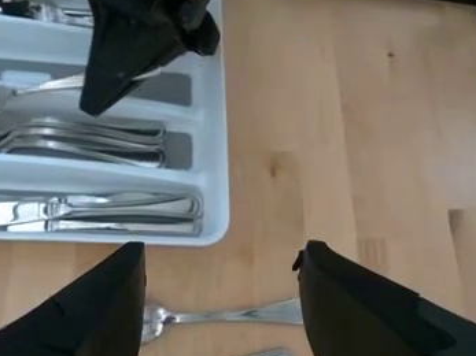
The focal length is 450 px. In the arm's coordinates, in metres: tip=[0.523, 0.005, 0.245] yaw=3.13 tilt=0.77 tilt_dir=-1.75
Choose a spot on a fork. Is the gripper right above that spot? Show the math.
Fork: at (25, 91)
Spot straight below the gripper: (152, 339)
Offset right in the picture: about -0.106 m
Offset up in the picture: about 0.177 m
Picture right, in the arm's axes = (cos(yaw), sin(yaw)) = (cos(3.13), sin(3.13)) = (-1.000, 0.012)
Picture up, in the arm's axes = (-sin(yaw), cos(yaw)) = (-0.012, -1.000)
Move = offset right * picture right + offset up * picture up = -0.106 * (-1.000, 0.012) + 0.177 * (-0.012, -1.000) = (0.104, -0.178) m
Goal = tip + move = (0.523, 0.005) + (0.104, -0.178) = (0.627, -0.173) m
Length of the move = sqrt(0.104^2 + (-0.178)^2) = 0.206 m
Lined up (within 0.02 m)? 0.206 >= 0.02, so no
